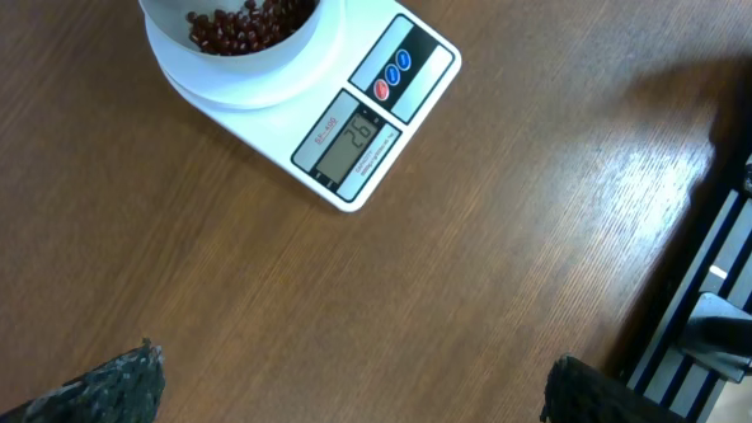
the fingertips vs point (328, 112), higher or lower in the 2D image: lower
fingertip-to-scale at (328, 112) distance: 24 centimetres
